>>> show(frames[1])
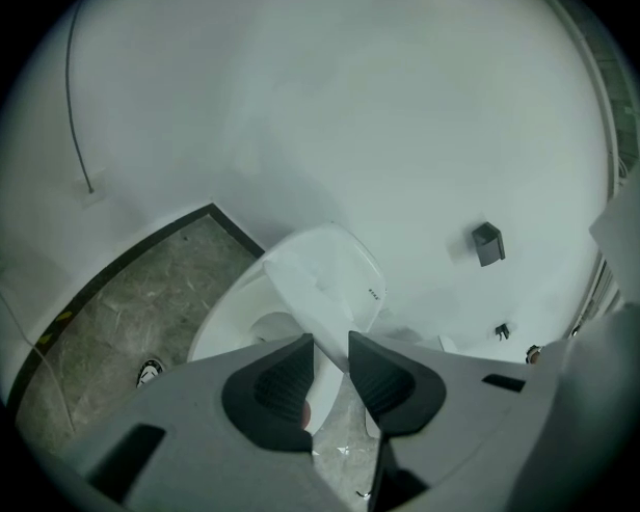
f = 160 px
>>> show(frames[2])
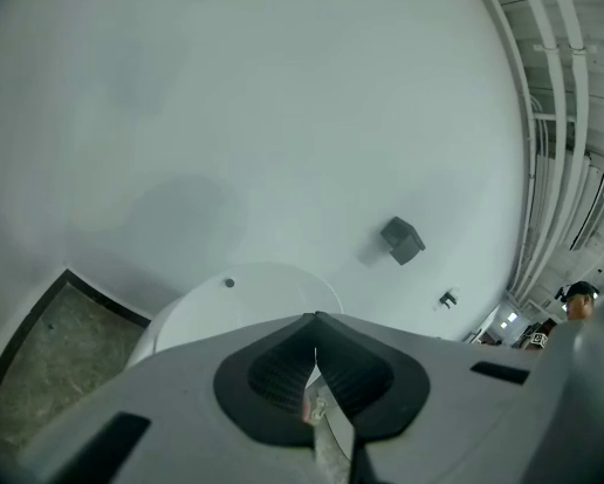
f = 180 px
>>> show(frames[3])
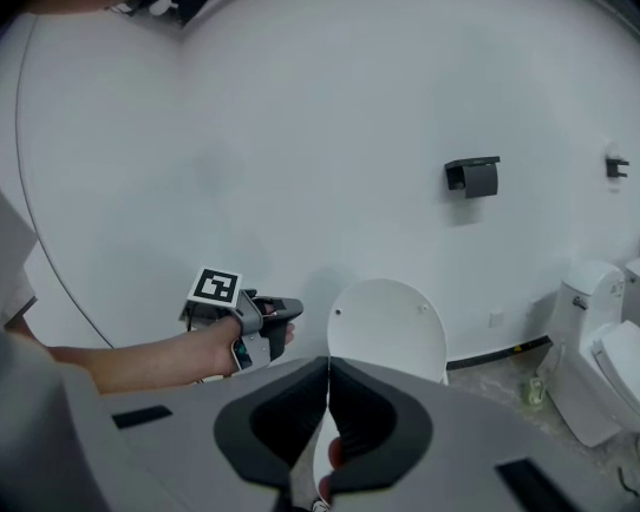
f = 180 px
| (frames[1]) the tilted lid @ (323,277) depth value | 49.6 centimeters. |
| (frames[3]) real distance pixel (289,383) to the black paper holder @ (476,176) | 71.6 centimeters. |
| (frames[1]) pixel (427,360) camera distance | 6.0 centimeters. |
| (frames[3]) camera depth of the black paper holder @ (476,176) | 44.1 centimeters. |
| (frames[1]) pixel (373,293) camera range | 48.2 centimeters. |
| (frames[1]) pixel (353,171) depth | 55.7 centimeters. |
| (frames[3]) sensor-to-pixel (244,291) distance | 24.2 centimeters. |
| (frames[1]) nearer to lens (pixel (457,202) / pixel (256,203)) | Pixel (457,202). |
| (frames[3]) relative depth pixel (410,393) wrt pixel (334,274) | -74.1 centimeters. |
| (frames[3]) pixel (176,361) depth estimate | 15.4 centimeters. |
